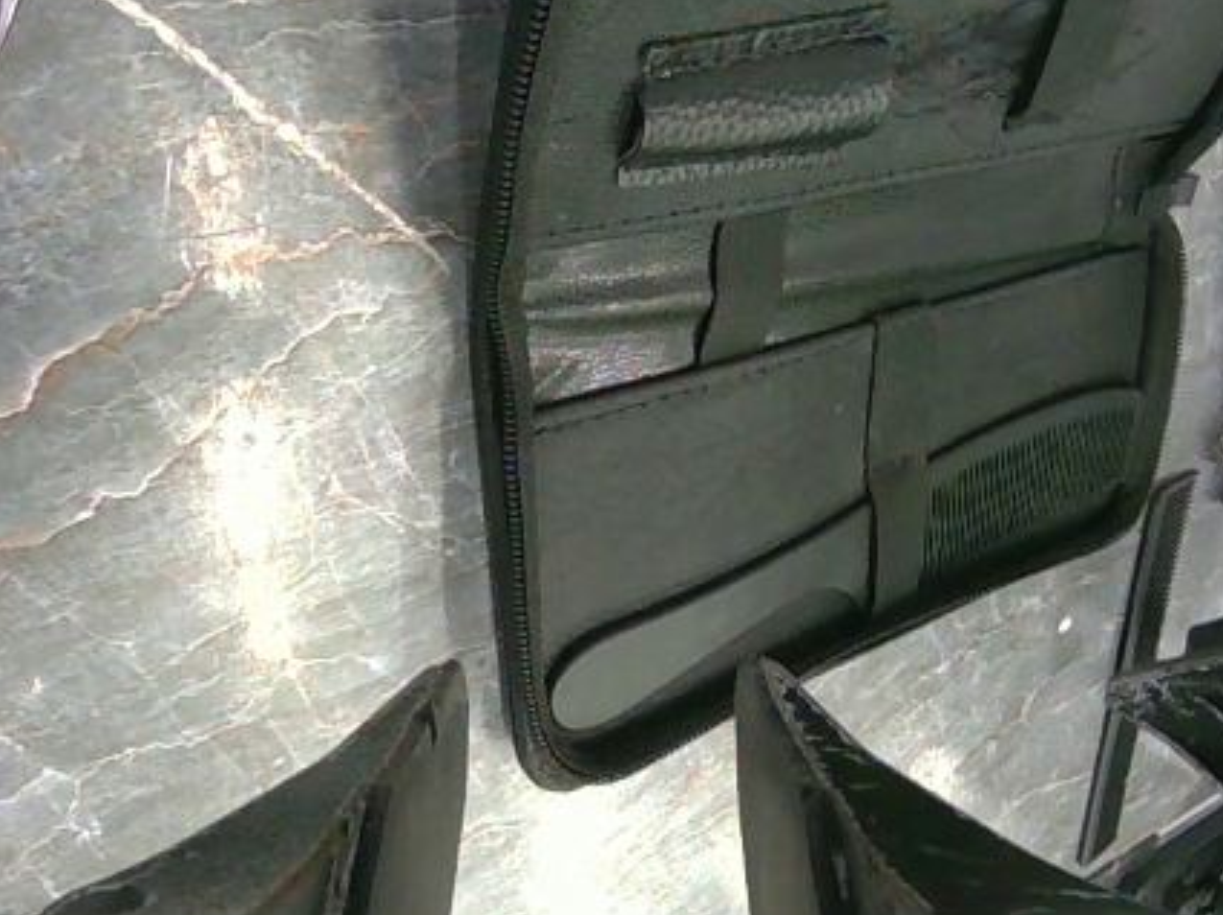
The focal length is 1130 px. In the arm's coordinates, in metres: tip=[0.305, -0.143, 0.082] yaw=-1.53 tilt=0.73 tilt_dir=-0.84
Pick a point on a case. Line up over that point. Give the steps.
Case: at (856, 122)
Where the gripper would land: (367, 500)
Offset right in the image ~ 0.090 m
Offset up in the image ~ 0.062 m
Image right, in the arm's axes = (cos(yaw), sin(yaw)) = (cos(-1.53), sin(-1.53)) = (0.041, -0.999)
Image up, in the arm's axes = (-sin(yaw), cos(yaw)) = (0.999, 0.041)
Move = offset right * image right + offset up * image up = 0.090 * (0.041, -0.999) + 0.062 * (0.999, 0.041) = (0.066, -0.087) m
Target = tip + move = (0.305, -0.143) + (0.066, -0.087) = (0.371, -0.230) m
Distance to move = sqrt(0.066**2 + (-0.087)**2) = 0.109 m
Already lined up (within 0.02 m)? 0.109 >= 0.02, so no
